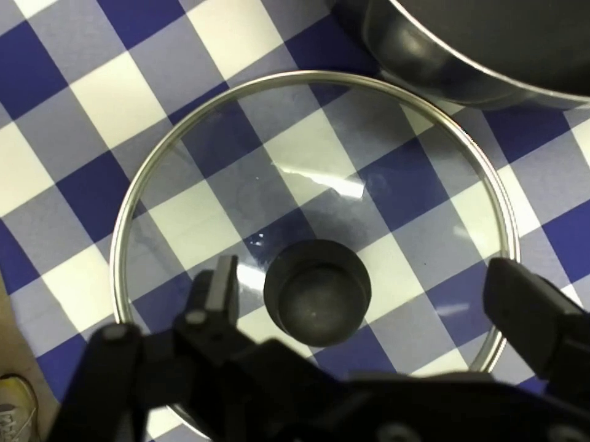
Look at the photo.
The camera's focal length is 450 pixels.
The difference in camera distance, point (x=559, y=147) minus point (x=458, y=81), is 8.8 centimetres.
From the lens, point (x=191, y=80) is about 25.9 centimetres away.
The depth of point (x=322, y=180) is 27.1 centimetres.
The distance from the camera to point (x=44, y=361) is 28.2 centimetres.
Point (x=458, y=144) sits 26.9 centimetres from the camera.
A string stretched from point (x=44, y=361) to point (x=458, y=144) would measure 29.0 centimetres.
Point (x=210, y=45) is at a depth of 25.7 centimetres.
The direct distance between point (x=210, y=45) and point (x=191, y=80) works out to 2.3 centimetres.
